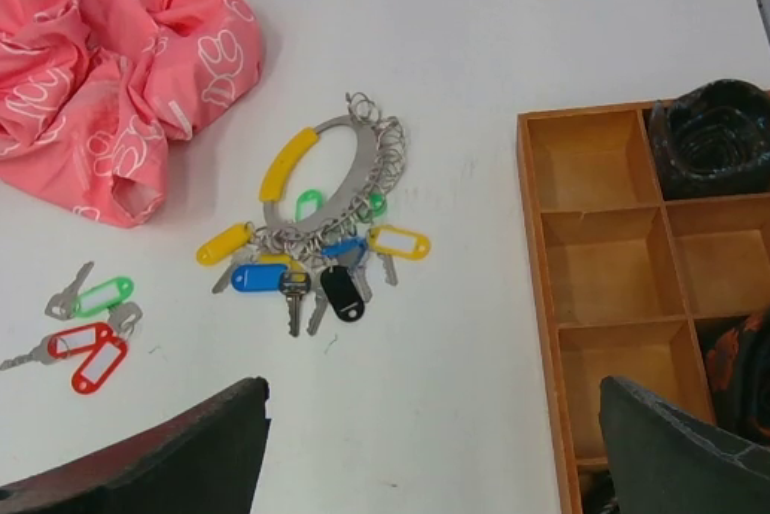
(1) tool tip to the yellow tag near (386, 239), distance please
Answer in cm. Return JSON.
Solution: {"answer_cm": 31.3}
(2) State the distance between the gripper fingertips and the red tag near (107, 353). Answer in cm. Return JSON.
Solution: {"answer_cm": 37.4}
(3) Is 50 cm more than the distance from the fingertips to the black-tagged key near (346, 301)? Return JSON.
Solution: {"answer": true}
